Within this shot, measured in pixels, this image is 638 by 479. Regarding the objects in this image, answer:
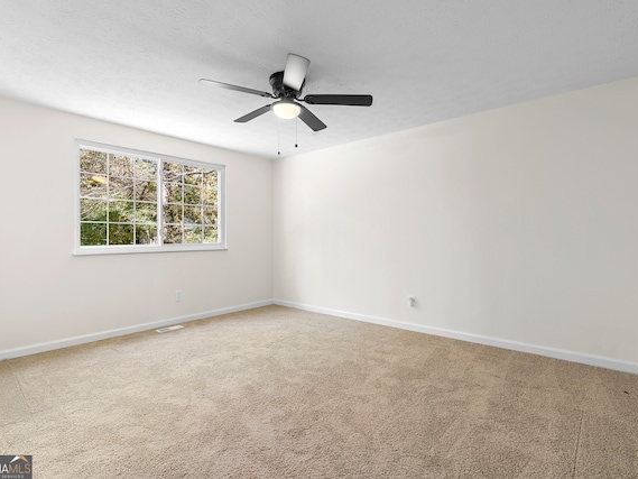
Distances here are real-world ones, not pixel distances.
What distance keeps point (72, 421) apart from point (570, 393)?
329 centimetres

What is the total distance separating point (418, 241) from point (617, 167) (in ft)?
6.11

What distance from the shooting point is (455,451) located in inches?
73.2

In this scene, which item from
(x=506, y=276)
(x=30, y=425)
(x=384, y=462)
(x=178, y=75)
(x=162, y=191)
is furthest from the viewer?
(x=162, y=191)

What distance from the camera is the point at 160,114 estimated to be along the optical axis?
11.9 feet

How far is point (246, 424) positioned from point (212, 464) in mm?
377

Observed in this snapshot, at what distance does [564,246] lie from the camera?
3.14 metres

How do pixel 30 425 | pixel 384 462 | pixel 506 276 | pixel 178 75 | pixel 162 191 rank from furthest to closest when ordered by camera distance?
pixel 162 191, pixel 506 276, pixel 178 75, pixel 30 425, pixel 384 462

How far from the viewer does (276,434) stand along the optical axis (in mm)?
2012

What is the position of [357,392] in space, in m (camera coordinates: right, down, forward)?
(0.27, 1.09, 2.53)

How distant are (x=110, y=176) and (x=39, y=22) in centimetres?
212

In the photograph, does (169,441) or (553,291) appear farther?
(553,291)

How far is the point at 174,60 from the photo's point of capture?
2.54 m

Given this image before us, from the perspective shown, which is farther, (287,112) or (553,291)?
(553,291)

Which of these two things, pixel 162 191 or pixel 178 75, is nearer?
pixel 178 75

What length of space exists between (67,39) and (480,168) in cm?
357

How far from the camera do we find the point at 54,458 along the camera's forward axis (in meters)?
1.80

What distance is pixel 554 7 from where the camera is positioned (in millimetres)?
1973

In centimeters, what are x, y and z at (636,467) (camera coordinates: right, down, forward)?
(156, 112, 173)

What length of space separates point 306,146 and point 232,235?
1654mm

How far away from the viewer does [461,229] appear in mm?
3751

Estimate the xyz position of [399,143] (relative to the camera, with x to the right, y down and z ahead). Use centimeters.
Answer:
(97, -115, 422)

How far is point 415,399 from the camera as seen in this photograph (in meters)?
2.42
